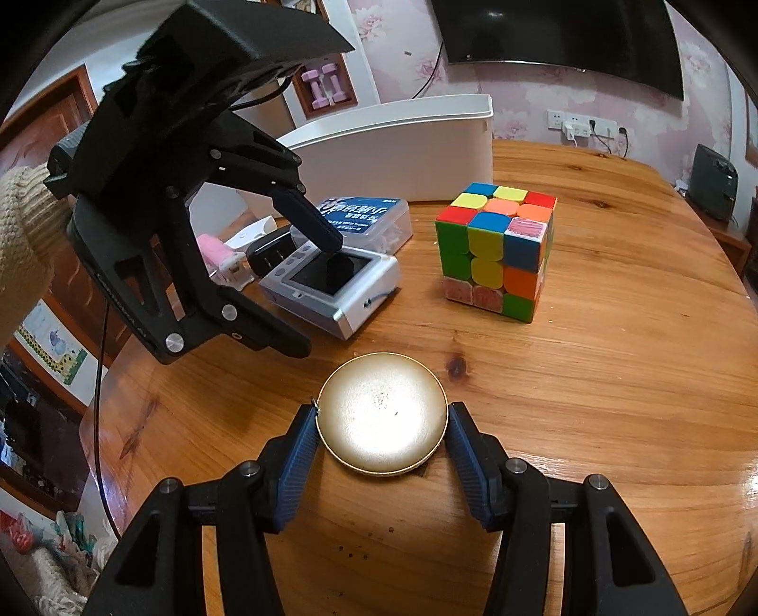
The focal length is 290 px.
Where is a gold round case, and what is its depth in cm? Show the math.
Location: (383, 419)
Edge pixels: (316, 420), (448, 409)
Size in pixels = sqrt((448 - 316)**2 + (420 - 409)**2) = 132 px
Actual size ~ 5.0 cm
Depth = focal length * actual size / size in pixels = 290 * 5.0 / 132 = 11.0 cm
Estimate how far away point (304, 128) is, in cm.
38.9
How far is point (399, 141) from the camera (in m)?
0.204
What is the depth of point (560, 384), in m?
0.116
